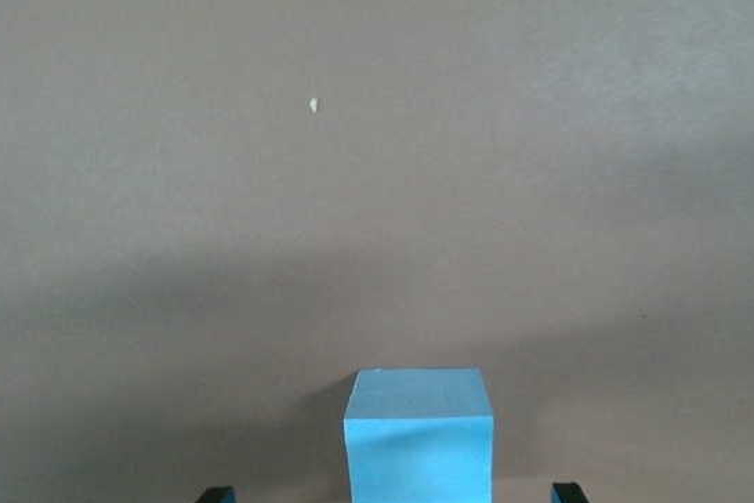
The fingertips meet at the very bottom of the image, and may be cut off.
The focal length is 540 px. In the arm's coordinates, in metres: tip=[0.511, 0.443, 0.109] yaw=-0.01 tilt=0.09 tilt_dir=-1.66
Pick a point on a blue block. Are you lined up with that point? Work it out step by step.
Blue block: at (419, 456)
Where the gripper would land: (401, 430)
Gap right in the image ≈ 0.006 m
Gap up in the image ≈ -0.011 m
Image right, in the arm's axes = (cos(yaw), sin(yaw)) = (cos(-0.01), sin(-0.01)) = (1.000, -0.010)
Image up, in the arm's axes = (-sin(yaw), cos(yaw)) = (0.010, 1.000)
Move = gap right · image right + gap up · image up = 0.006 · (1.000, -0.010) + (-0.011) · (0.010, 1.000) = (0.006, -0.011) m
Target = tip + move = (0.511, 0.443) + (0.006, -0.011) = (0.517, 0.432) m
Distance to move = √(0.006² + (-0.011)²) = 0.013 m
Lined up (within 0.02 m)? 0.013 < 0.02, so yes
